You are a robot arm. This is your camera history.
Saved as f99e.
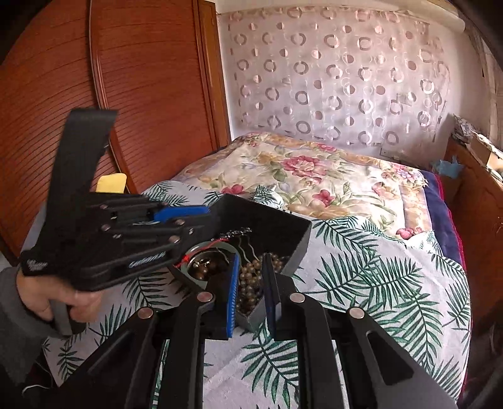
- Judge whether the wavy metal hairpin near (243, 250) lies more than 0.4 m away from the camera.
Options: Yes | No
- No
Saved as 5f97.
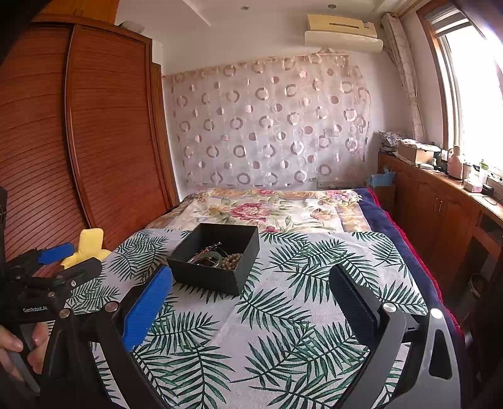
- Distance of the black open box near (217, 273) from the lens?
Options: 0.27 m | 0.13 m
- 0.27 m
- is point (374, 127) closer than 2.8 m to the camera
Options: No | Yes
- Yes
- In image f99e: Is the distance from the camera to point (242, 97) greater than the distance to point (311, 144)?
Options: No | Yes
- Yes
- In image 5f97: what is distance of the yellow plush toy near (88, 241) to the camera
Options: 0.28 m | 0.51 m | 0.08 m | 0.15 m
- 0.51 m
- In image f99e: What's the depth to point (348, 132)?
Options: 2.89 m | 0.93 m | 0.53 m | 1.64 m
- 1.64 m
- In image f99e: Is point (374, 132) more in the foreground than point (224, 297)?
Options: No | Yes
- No
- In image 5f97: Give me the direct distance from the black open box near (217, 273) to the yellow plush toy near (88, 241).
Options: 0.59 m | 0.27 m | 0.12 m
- 0.59 m
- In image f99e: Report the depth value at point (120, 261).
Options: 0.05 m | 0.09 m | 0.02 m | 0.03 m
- 0.09 m
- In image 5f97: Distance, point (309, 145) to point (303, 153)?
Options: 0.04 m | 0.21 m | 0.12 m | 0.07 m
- 0.12 m
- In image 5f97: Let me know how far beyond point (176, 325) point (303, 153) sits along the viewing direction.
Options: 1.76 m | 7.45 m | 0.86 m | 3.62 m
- 1.76 m
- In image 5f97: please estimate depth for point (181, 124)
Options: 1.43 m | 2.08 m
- 2.08 m
